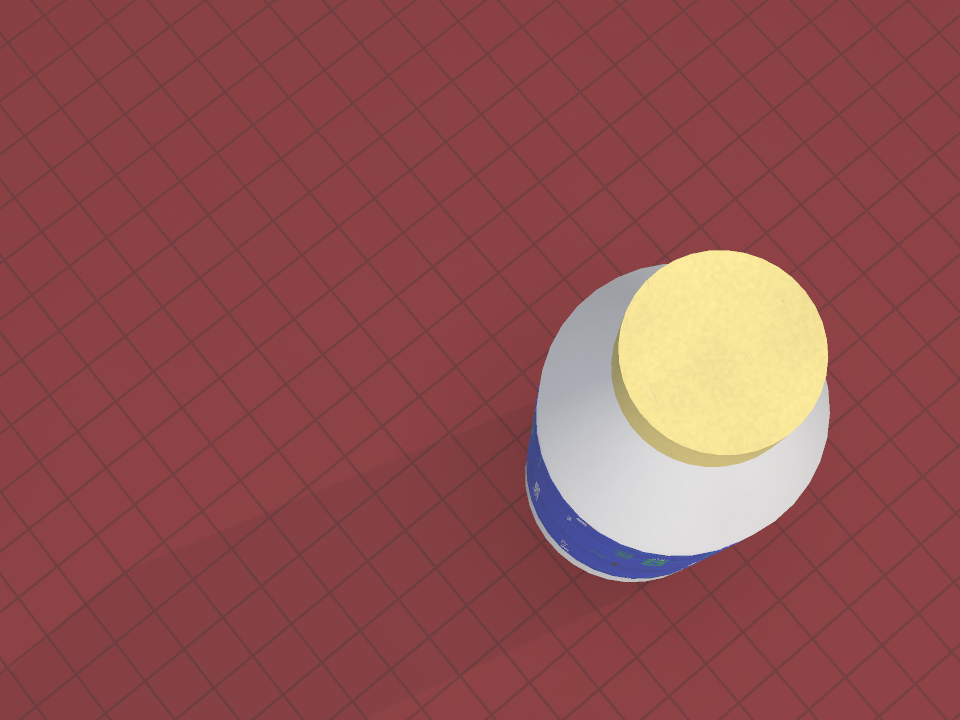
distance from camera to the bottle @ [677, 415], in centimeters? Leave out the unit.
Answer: 21.3
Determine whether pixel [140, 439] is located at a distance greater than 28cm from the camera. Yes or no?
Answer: yes
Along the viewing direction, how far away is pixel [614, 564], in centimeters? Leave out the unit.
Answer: 30.8
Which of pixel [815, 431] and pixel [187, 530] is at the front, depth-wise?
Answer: pixel [815, 431]
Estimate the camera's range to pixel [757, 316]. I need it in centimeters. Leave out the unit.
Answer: 21.5
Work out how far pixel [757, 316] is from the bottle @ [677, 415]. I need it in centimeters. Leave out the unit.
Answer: 1.9
